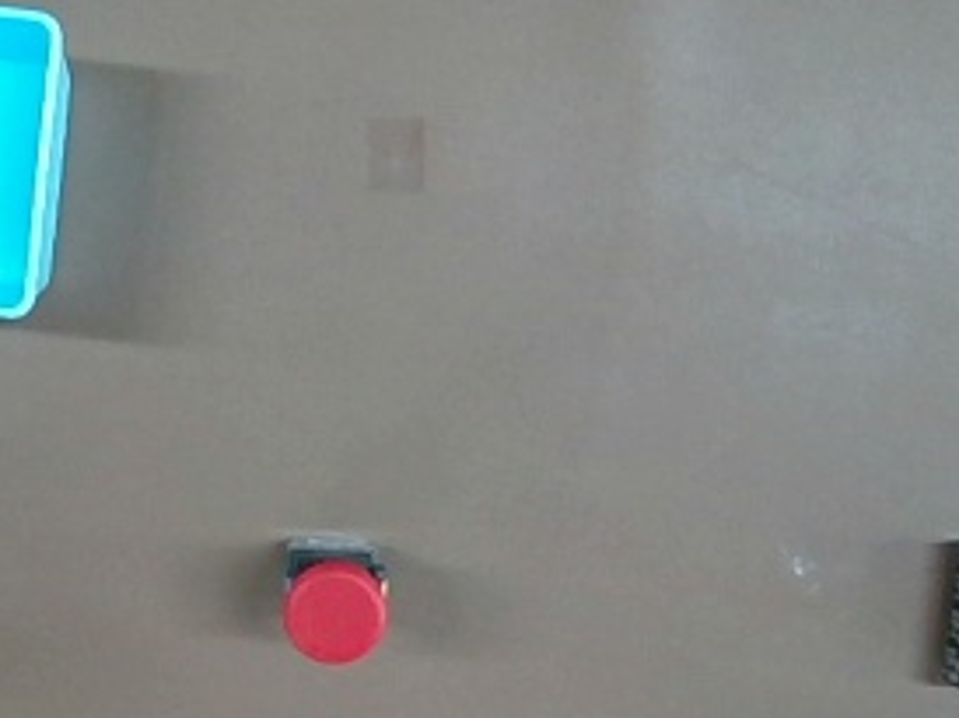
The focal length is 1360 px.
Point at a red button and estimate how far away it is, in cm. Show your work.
Location: (334, 604)
Edge pixels: (285, 612), (386, 612)
Apparent span = 386 - 285 = 101 px
Actual span ≈ 3.8 cm
Distance from the camera = focal length × actual span / apparent span = 1360 × 3.8 / 101 = 51.2 cm
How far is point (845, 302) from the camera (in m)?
0.57
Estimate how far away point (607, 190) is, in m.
0.56
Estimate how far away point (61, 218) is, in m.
0.56
